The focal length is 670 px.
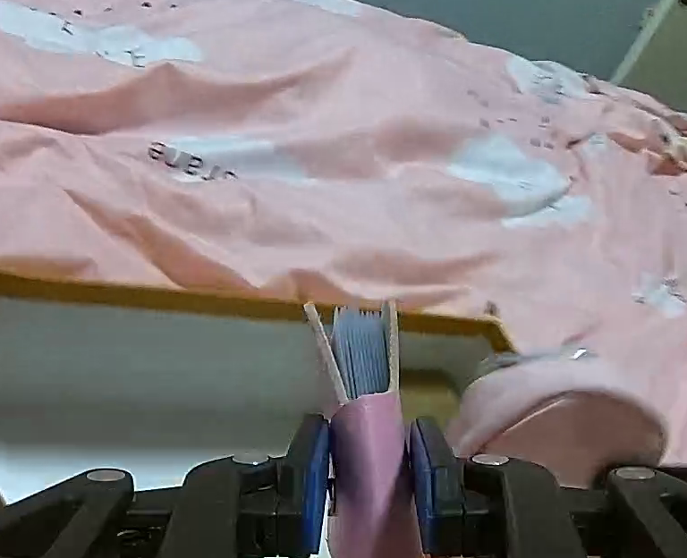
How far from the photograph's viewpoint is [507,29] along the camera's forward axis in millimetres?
1899

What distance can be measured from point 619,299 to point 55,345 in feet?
1.92

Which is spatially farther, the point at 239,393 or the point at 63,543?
the point at 239,393

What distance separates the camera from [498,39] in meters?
1.91

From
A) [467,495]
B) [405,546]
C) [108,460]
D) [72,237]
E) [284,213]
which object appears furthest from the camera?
[284,213]

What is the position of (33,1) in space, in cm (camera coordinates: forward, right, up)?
(63.0, -34.2, 30.1)

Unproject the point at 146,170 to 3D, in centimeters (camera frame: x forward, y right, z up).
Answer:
(47.5, -14.6, 8.0)

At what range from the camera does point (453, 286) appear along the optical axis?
0.55 metres

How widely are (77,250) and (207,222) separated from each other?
11.0 centimetres

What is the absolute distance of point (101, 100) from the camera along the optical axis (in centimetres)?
49.7

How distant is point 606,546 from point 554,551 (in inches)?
0.77

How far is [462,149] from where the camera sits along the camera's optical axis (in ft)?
2.32

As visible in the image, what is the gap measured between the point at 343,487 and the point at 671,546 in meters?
0.07

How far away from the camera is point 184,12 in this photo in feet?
2.21

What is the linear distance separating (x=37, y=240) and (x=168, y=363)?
11.9cm

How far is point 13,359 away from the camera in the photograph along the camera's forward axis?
294 mm

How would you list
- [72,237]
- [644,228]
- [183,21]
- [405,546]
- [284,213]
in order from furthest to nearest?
[644,228] → [183,21] → [284,213] → [72,237] → [405,546]

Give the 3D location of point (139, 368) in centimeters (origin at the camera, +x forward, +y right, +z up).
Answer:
(32.8, -10.4, -4.6)

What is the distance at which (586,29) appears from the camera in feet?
6.20

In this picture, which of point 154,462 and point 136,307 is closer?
point 136,307

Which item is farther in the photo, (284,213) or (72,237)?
(284,213)

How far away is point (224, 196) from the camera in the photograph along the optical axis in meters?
0.49

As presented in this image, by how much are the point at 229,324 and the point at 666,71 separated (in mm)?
2086
